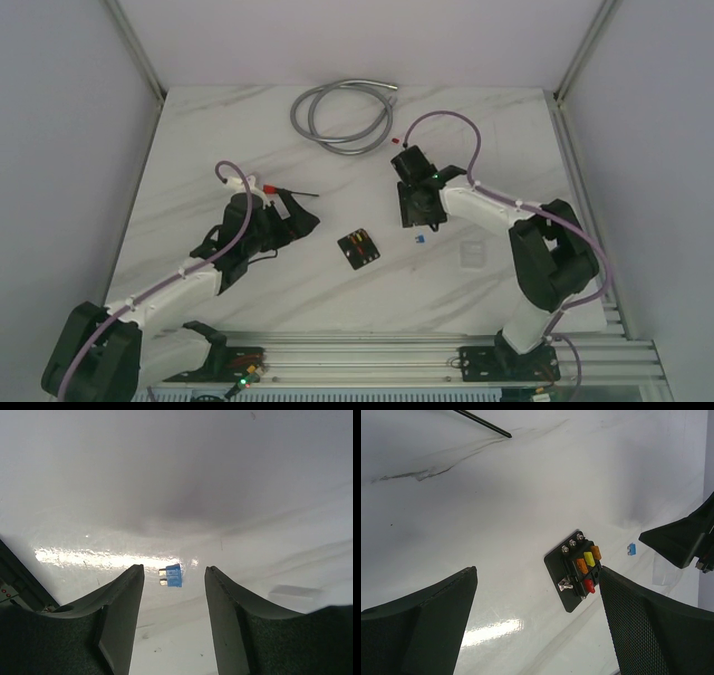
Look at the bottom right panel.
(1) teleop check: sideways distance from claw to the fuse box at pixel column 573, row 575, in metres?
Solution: The left-right offset of the fuse box at pixel column 573, row 575 with respect to the end effector is 0.050 m right.
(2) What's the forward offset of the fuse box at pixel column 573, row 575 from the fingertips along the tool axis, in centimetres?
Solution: The forward distance from the fingertips along the approach axis to the fuse box at pixel column 573, row 575 is 5.5 cm.
